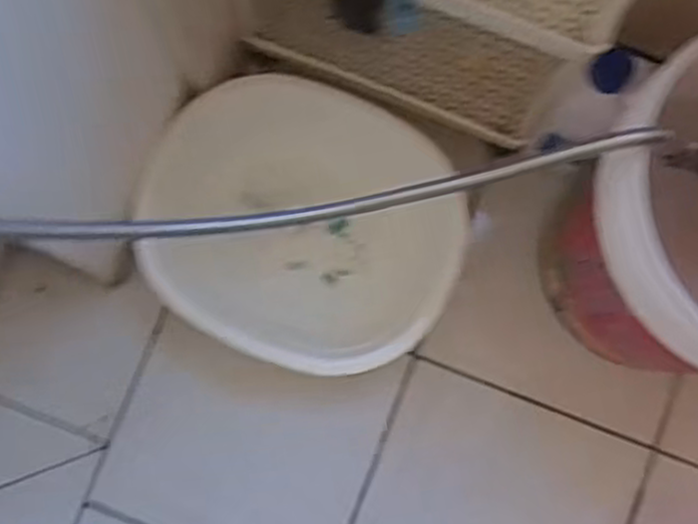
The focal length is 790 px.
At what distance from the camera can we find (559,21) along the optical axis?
694 millimetres

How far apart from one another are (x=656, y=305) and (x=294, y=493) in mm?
512

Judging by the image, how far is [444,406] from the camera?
3.224 ft

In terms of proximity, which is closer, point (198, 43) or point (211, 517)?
point (198, 43)

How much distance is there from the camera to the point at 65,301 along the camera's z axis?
0.960 metres

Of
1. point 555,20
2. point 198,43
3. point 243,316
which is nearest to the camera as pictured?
point 555,20

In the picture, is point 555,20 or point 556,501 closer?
point 555,20

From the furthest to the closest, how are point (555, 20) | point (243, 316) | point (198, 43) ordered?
point (243, 316)
point (198, 43)
point (555, 20)

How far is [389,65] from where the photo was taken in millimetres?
968

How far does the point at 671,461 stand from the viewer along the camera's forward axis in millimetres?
938

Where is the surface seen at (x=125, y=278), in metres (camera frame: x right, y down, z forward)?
(-0.266, 0.020, 0.942)

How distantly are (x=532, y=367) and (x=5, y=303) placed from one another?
699 millimetres

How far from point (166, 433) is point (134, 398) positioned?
0.058 meters

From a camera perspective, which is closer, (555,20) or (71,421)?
(555,20)

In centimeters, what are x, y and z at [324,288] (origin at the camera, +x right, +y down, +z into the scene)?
(-3.0, 3.3, 97.6)

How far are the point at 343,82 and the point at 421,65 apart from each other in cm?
9.8

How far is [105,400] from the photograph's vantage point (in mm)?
958

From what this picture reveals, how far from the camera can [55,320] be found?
95.9 centimetres

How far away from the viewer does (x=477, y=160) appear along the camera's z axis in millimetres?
1000

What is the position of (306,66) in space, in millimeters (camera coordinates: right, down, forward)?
(-51, -231, 947)

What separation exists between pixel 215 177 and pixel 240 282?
13.1 centimetres

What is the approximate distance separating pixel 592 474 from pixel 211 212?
559 millimetres

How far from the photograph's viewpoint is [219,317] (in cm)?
92.4
